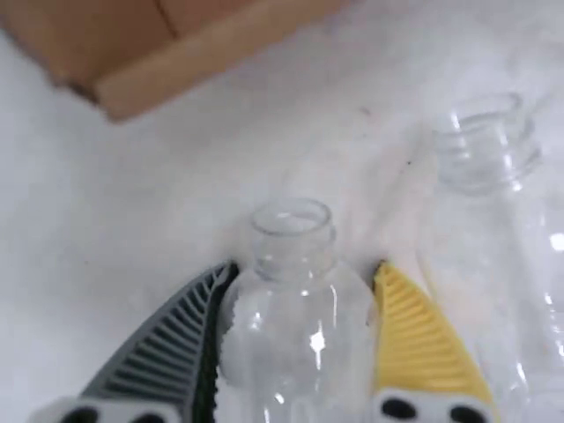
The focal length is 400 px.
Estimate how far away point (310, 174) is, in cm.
13.7
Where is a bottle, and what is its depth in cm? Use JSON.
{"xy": [296, 325], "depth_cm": 12.4}
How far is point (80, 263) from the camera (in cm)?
14.5
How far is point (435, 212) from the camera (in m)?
0.144
